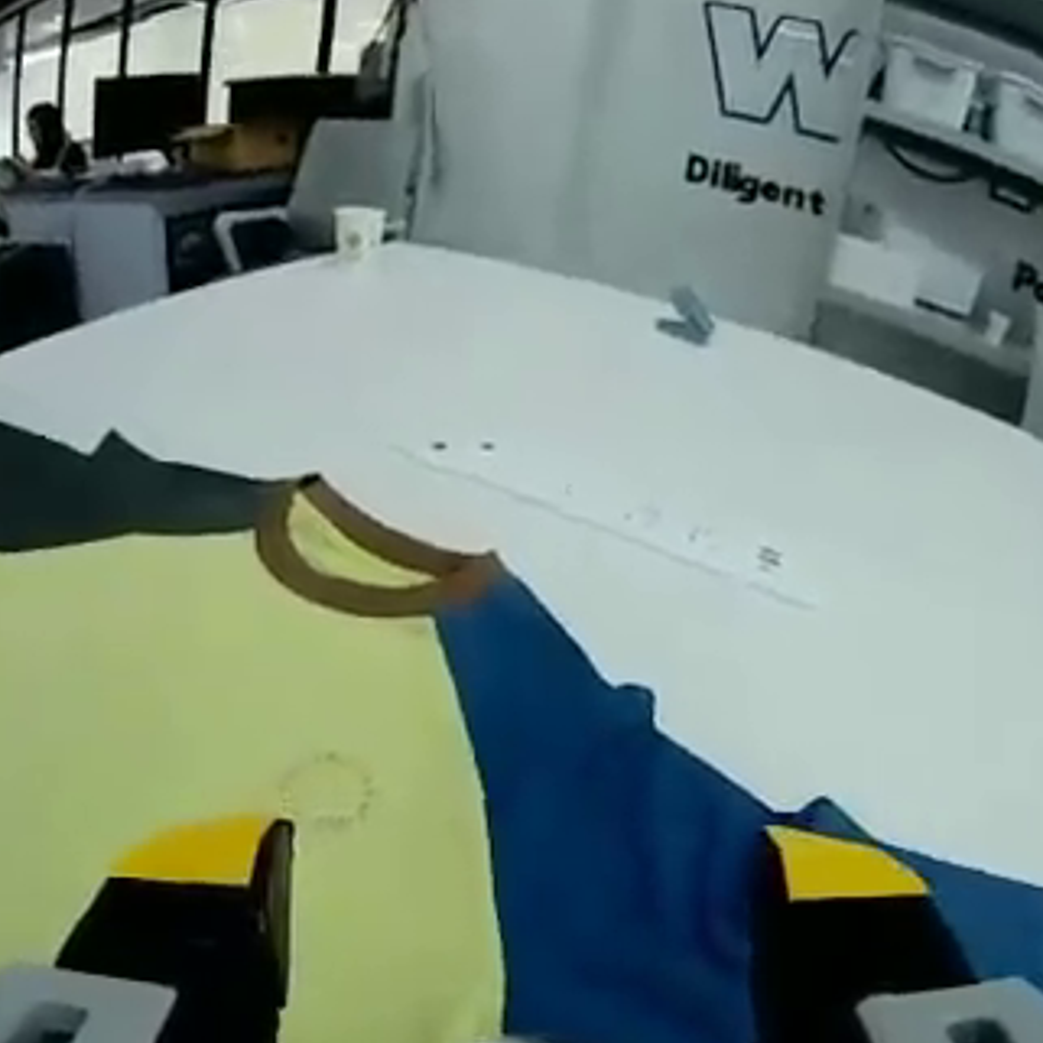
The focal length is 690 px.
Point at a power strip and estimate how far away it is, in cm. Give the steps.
Position in the image: (531, 472)
Opposite edges: (435, 438), (799, 577)
Size in the image = √((799 - 435)² + (577 - 438)²) = 390 px
Physical size ≈ 26.0 cm
Distance = focal length · physical size / size in the image = 690 · 26.0 / 390 = 46.0 cm
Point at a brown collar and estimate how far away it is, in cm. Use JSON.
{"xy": [456, 576], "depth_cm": 33.6}
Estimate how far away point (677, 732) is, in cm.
28.0
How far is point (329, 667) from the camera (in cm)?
28.5
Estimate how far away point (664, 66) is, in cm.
210.0
